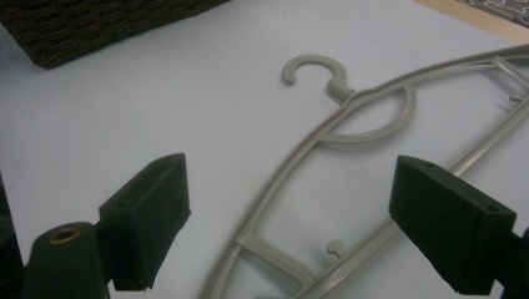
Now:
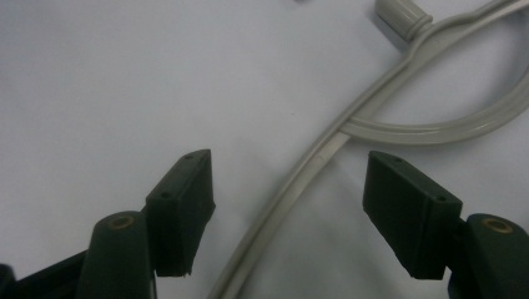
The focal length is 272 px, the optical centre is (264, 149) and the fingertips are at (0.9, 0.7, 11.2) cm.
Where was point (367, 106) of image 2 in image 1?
[325, 127]
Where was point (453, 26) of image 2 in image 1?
[365, 94]
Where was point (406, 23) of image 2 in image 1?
[341, 92]
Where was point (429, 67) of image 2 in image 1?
[357, 113]
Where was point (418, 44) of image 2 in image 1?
[348, 100]
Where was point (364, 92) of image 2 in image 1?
[323, 120]
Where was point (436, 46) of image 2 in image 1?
[357, 102]
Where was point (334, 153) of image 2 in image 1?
[309, 150]
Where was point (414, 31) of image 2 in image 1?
[346, 96]
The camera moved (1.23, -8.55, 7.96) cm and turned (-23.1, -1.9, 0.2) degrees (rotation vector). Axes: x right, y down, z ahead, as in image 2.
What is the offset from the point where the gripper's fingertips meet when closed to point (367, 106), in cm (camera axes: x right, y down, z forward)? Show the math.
Same point in image 1: (325, 127)
Lens distortion: small
Corrected for the turn = (325, 127) rotated by (23.1, 1.9, -0.2) degrees = (343, 5)
Parallax in y = 5 − 106 = -101 px
Pixels from centre = 5 − 149 = -144 px
Depth = (focal length × move down − pixels from centre × move ahead) ÷ parallax = (272 × (-8.55) − (-144) × 7.96) ÷ (-101) = (-2325.6 − (-1146.24)) ÷ (-101) = -1179.36 ÷ (-101) = 11.7 cm
Right of the camera = (x − centre x) × depth ÷ focal length = (367 − 264) × 11.7 ÷ 272 = 4.4 cm
Down from the camera = (y − centre y) × depth ÷ focal length = (106 − 149) × 11.7 ÷ 272 = -1.8 cm
From the fingertips = (right, down, depth) − fingertips = (4.4, -1.8, 11.7) − (0.9, 0.7, 11.2) = (3.5, -2.5, 0.5) cm
Would closing now pinch that exact spot? no
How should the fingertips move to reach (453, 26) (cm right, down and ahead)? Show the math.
Same point in image 1: (365, 94)
Lens distortion: small
Corrected for the turn = (365, 94) rotated by (23.1, 1.9, -0.2) degrees = (396, -41)
Parallax in y = -41 − 26 = -67 px
Pixels from centre = -41 − 149 = -190 px
Depth = (focal length × move down − pixels from centre × move ahead) ÷ parallax = (272 × (-8.55) − (-190) × 7.96) ÷ (-67) = (-2325.6 − (-1512.4)) ÷ (-67) = -813.2 ÷ (-67) = 12.1 cm
Right of the camera = (x − centre x) × depth ÷ focal length = (453 − 264) × 12.1 ÷ 272 = 8.4 cm
Down from the camera = (y − centre y) × depth ÷ focal length = (26 − 149) × 12.1 ÷ 272 = -5.5 cm
From the fingertips = (right, down, depth) − fingertips = (8.4, -5.5, 12.1) − (0.9, 0.7, 11.2) = (7.5, -6.2, 0.9) cm
Would closing now pinch that exact spot? no
